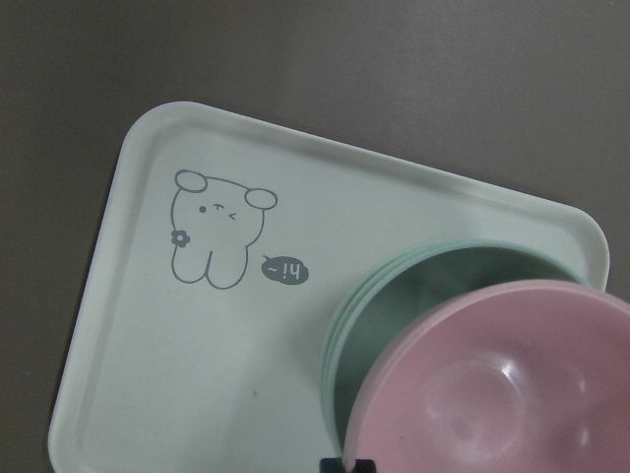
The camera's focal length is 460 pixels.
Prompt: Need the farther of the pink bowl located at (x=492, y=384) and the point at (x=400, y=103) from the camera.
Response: When the pink bowl located at (x=492, y=384) and the point at (x=400, y=103) are compared by camera distance, the farther is the point at (x=400, y=103).

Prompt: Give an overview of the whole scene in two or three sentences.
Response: A light-coloured tray with rounded corners lies on a plain dark grey-brown surface, with a winking cartoon animal and a "hi~" speech bubble printed on it. Toward the lower right, pale green bowls are stacked on the tray, and a pink bowl overlaps them and runs out of the frame.

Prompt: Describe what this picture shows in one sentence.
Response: A pink bowl sits over a stack of pale green bowls on a white tray decorated with a cartoon animal, all on a dark surface.

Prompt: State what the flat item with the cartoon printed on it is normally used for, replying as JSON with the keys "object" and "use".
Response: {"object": "tray", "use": "carrying or serving food, drinks and dishes"}

